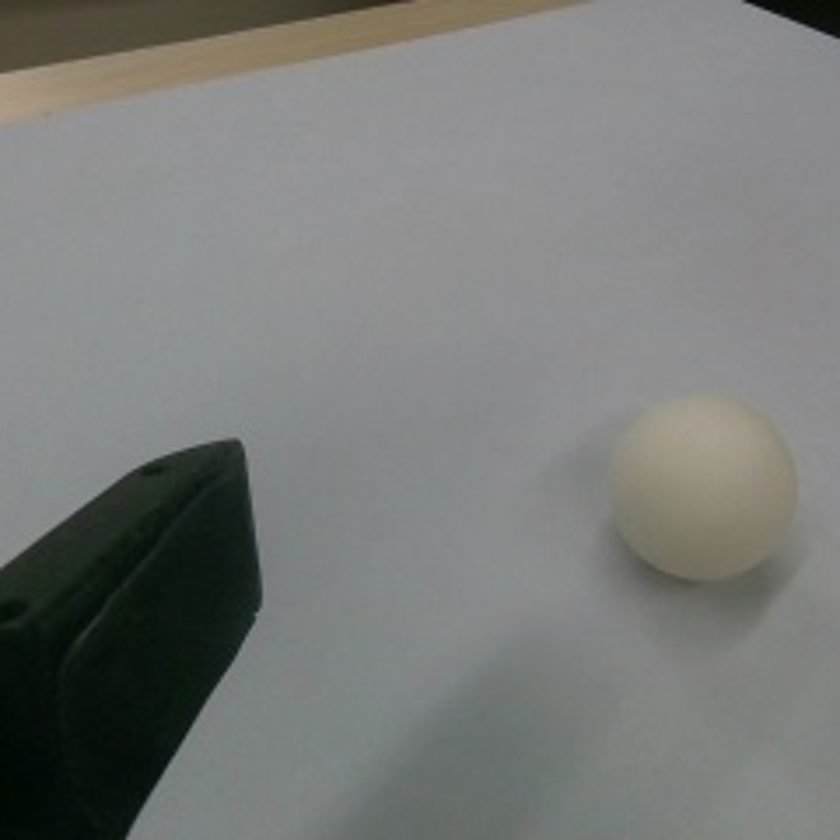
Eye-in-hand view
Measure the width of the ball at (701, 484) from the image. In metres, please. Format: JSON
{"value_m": 0.038}
